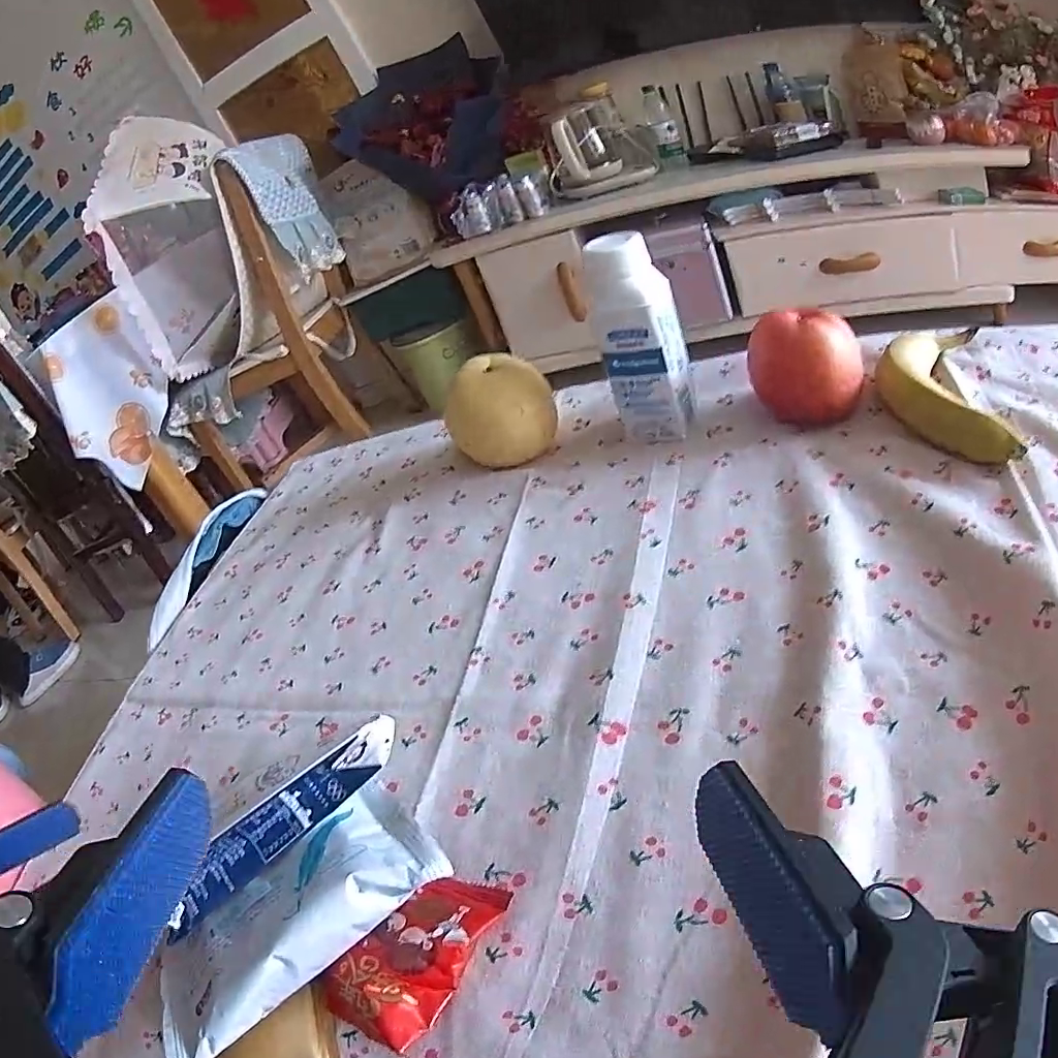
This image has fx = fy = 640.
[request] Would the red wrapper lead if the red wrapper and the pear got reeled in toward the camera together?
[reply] Yes.
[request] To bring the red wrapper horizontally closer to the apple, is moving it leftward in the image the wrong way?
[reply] Yes.
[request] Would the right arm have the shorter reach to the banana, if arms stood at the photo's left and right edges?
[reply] Yes.
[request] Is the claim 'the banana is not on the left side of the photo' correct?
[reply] Yes.
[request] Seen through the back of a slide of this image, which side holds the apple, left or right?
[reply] Left.
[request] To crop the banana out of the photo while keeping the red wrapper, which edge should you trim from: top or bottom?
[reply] Top.
